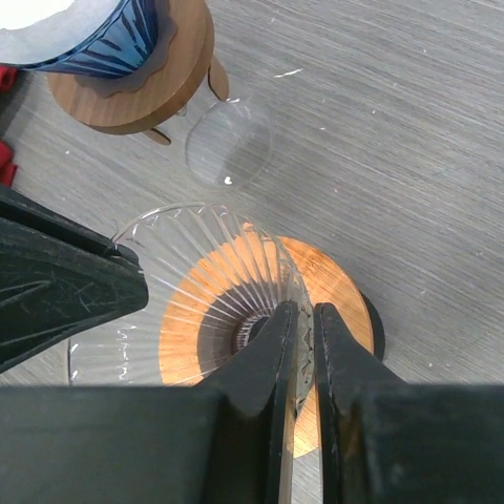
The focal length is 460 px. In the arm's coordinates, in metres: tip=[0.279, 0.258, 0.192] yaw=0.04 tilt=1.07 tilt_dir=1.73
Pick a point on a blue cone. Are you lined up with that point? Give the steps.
Blue cone: pixel (116, 32)
Going straight down, the gripper lands at: (365, 327)
Gap right in the picture ≈ -0.090 m
Gap up in the picture ≈ 0.128 m
Picture right, in the arm's axes = (cos(yaw), sin(yaw)) = (cos(0.04), sin(0.04)) = (0.999, 0.040)
Picture up, in the arm's axes = (-sin(yaw), cos(yaw)) = (-0.040, 0.999)
Move = gap right × picture right + gap up × picture up = -0.090 × (0.999, 0.040) + 0.128 × (-0.040, 0.999) = (-0.095, 0.124) m
Goal = tip + move = (0.279, 0.258) + (-0.095, 0.124) = (0.184, 0.382) m
Distance to move = √((-0.095)² + 0.124²) = 0.156 m
Lined up (within 0.02 m)? 0.156 ≥ 0.02, so no
